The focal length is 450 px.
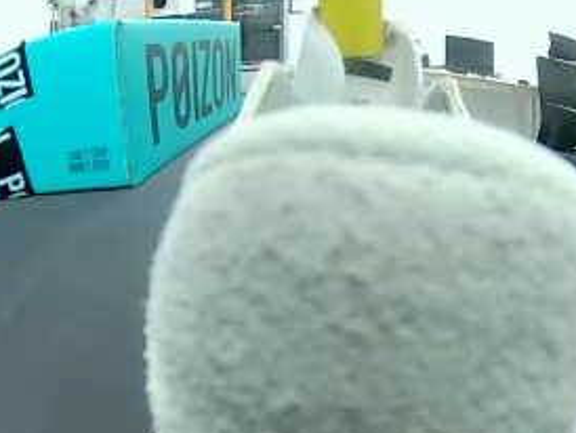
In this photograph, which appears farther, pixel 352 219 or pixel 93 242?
pixel 93 242

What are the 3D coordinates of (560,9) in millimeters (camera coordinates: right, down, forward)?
(1893, -1675, 2583)

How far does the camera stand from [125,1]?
2850 millimetres

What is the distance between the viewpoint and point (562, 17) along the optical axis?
2.599 m

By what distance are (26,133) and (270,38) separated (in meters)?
2.550

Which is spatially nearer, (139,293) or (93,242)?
(139,293)

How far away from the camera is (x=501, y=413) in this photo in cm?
4.2

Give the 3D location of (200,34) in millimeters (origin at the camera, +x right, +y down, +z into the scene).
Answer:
(-115, -239, 534)

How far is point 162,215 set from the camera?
33.2 cm

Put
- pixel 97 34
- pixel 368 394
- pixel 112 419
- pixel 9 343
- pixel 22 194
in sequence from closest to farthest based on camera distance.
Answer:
pixel 368 394 < pixel 112 419 < pixel 9 343 < pixel 97 34 < pixel 22 194

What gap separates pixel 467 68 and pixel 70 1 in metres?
2.991

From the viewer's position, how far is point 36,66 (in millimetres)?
357

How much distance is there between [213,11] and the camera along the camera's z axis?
8.815 ft

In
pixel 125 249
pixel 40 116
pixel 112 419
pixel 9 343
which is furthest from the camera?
pixel 40 116

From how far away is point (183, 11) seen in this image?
8.723ft

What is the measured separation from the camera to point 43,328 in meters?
0.201

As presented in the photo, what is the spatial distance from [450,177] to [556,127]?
2.488 m

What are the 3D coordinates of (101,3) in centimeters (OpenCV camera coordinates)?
(-143.7, -171.1, 292.9)

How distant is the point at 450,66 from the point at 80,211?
287.1cm

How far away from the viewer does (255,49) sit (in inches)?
107.32

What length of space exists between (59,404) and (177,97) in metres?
0.390

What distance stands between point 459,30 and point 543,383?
10.662 ft
